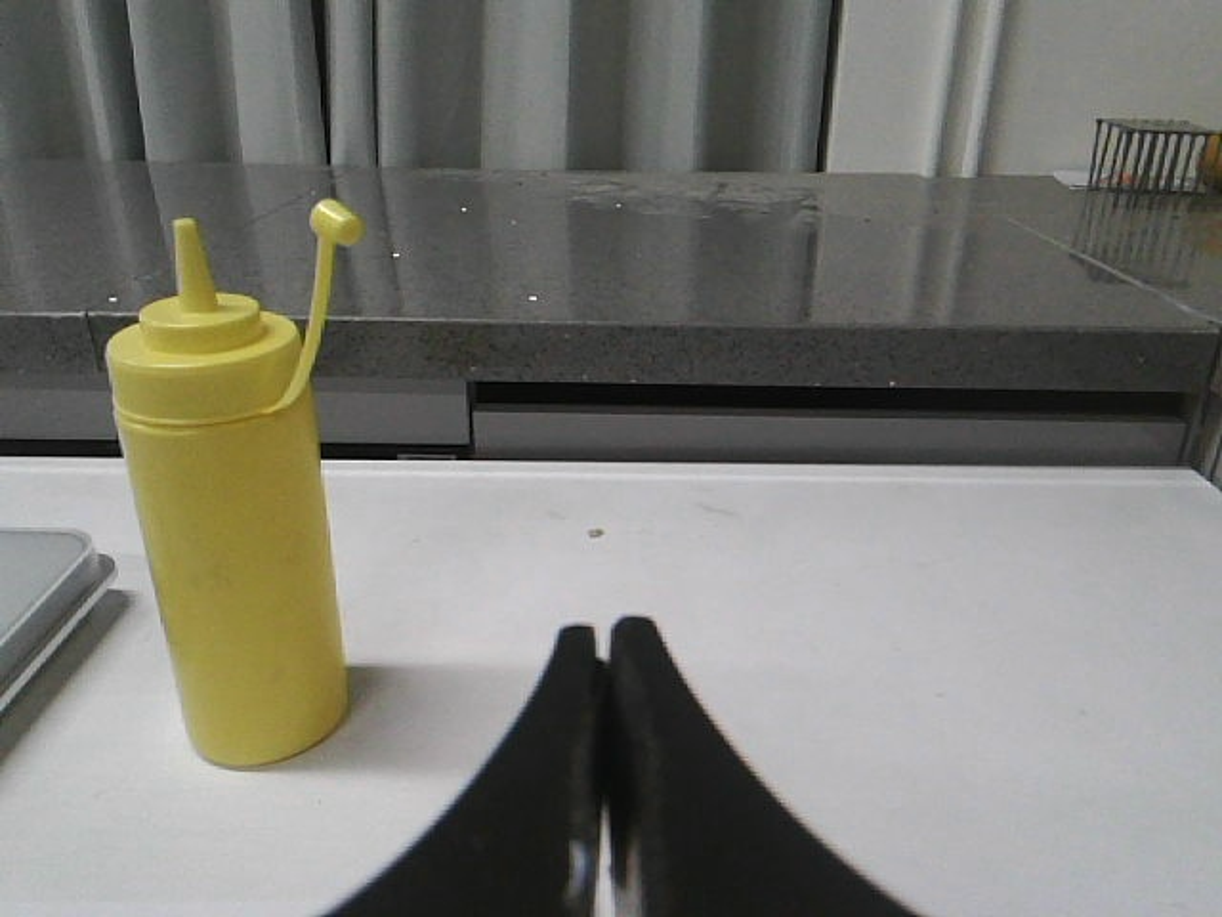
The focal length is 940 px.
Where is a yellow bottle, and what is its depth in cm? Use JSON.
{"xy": [210, 377], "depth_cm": 29.8}
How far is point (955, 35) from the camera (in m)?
1.097
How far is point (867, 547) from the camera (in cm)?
51.9
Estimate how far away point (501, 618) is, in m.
0.455
